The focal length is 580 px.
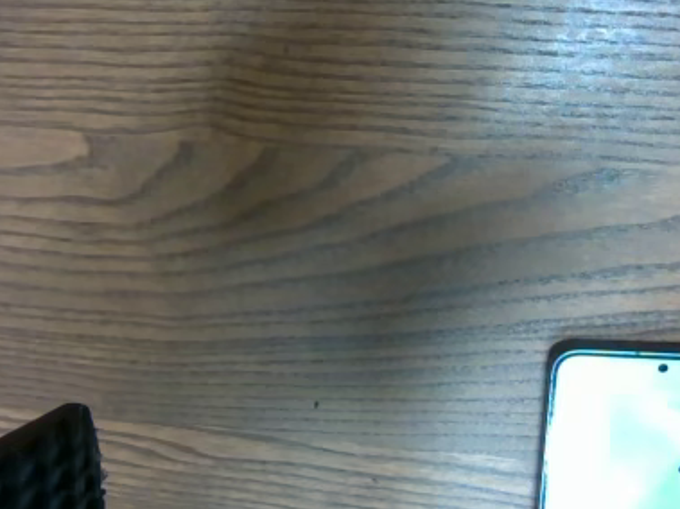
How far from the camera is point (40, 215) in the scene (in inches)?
9.14

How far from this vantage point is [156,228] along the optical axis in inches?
8.85

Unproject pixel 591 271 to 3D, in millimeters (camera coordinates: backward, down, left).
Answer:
(-199, 6, -88)

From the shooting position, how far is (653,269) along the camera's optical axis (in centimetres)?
19.5

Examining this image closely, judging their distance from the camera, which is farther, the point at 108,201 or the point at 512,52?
the point at 108,201

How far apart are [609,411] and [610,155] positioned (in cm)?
9.5

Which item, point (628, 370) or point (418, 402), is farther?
point (418, 402)

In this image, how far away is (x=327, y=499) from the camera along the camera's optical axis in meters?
0.25

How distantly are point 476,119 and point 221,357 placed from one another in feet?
0.44

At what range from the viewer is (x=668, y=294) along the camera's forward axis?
0.645 ft

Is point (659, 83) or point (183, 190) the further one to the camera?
point (183, 190)

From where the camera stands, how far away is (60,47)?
0.21 meters

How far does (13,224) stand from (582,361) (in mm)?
222

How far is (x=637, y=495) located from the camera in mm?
221

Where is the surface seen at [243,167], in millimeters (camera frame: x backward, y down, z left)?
(-210, -31, 34)

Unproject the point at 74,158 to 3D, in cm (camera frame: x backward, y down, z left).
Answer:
(-22.1, -3.6, 9.8)

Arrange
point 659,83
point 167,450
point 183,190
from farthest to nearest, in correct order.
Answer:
point 167,450 > point 183,190 > point 659,83

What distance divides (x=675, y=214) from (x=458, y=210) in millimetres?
73

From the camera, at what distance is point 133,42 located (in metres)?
0.20

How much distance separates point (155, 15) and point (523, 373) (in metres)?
0.18

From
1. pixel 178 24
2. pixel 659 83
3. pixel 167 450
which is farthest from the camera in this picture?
pixel 167 450

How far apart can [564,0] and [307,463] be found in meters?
0.20

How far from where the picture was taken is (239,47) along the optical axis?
7.74 inches
